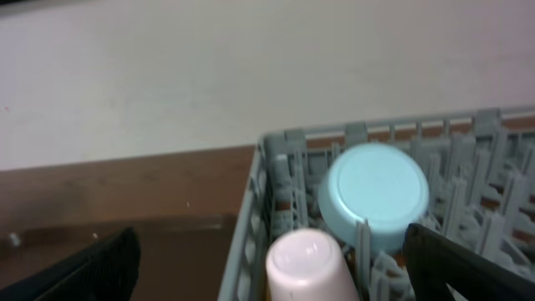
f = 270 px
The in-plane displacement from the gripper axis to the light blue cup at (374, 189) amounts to 107 mm to the right and 76 mm down.
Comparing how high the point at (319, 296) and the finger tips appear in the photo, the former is lower.
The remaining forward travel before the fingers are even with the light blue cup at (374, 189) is 156 mm.
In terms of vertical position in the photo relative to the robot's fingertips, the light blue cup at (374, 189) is further up.
